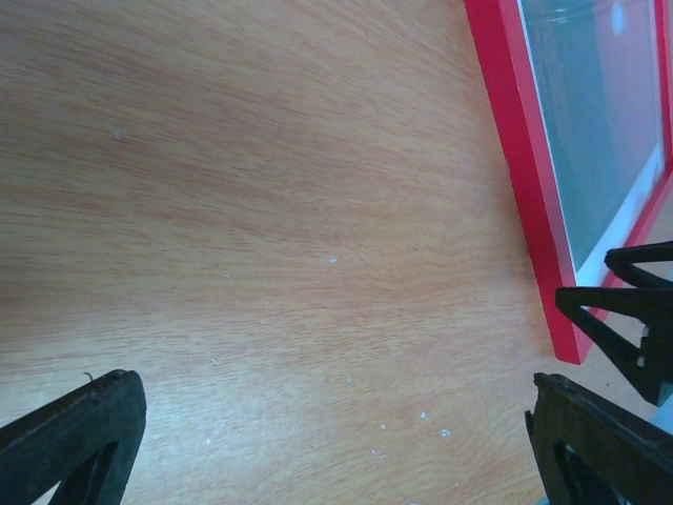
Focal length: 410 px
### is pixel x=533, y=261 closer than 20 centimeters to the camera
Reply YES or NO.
NO

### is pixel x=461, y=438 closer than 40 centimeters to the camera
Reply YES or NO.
YES

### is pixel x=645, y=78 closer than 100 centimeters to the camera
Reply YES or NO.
YES

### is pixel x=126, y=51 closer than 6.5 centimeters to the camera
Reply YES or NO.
NO

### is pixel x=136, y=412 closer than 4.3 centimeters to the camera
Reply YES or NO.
NO

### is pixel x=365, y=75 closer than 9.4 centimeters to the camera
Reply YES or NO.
NO

